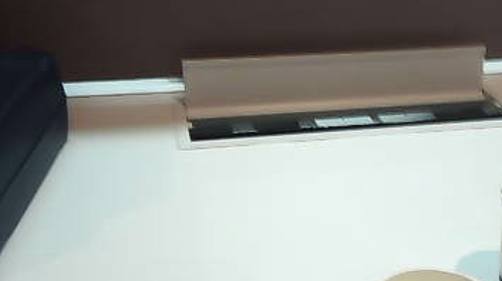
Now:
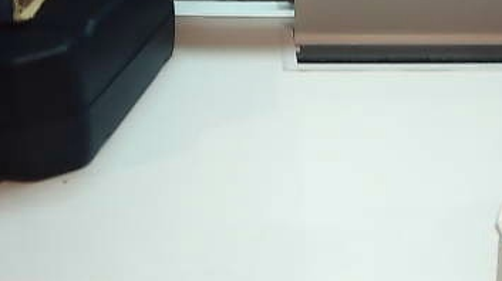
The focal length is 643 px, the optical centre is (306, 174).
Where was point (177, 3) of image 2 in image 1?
[67, 86]
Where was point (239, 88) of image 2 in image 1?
[135, 171]
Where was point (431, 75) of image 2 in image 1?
[314, 144]
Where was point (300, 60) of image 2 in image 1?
[193, 137]
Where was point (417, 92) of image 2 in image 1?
[302, 163]
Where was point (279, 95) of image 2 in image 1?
[174, 176]
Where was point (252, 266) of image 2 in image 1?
out of view
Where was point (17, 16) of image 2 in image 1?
out of view
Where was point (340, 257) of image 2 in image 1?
out of view
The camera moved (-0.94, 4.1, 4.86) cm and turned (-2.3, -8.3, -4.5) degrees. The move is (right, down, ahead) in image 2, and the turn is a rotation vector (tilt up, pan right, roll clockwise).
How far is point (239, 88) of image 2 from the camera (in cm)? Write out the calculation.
Match in image 1: (135, 171)
Lens distortion: small
Corrected for the turn = (135, 171) rotated by (2.3, 8.3, 4.5) degrees = (233, 136)
Parallax in y = 136 − 88 = 48 px
Pixels from centre = 136 − 174 = -38 px
Depth = (focal length × move down − pixels from centre × move ahead) ÷ parallax = (643 × 4.1 − (-38) × 4.86) ÷ 48 = (2636.3 − (-184.68)) ÷ 48 = 2820.98 ÷ 48 = 58.8 cm
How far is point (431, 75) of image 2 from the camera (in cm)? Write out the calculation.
Match in image 1: (314, 144)
Lens distortion: small
Corrected for the turn = (314, 144) rotated by (2.3, 8.3, 4.5) degrees = (411, 122)
Parallax in y = 122 − 75 = 47 px
Pixels from centre = 122 − 174 = -52 px
Depth = (focal length × move down − pixels from centre × move ahead) ÷ parallax = (643 × 4.1 − (-52) × 4.86) ÷ 47 = (2636.3 − (-252.72)) ÷ 47 = 2889.02 ÷ 47 = 61.5 cm
